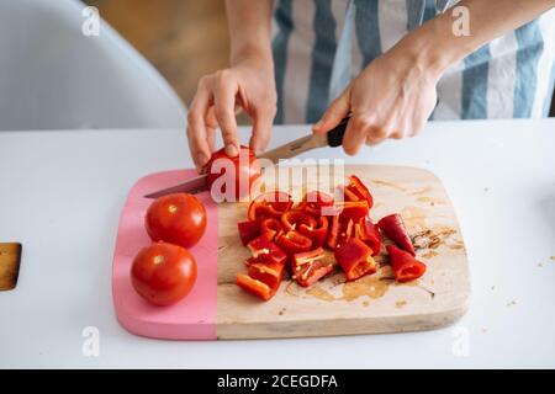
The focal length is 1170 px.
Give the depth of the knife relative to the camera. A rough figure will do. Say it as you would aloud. one hundred thirty-one centimetres
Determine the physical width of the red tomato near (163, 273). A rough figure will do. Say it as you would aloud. seven centimetres
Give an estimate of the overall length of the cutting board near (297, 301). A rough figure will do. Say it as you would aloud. thirty-six centimetres
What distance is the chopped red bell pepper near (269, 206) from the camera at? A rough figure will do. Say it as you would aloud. one hundred twenty-six centimetres
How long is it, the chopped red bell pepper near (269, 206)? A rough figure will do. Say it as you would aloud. five centimetres
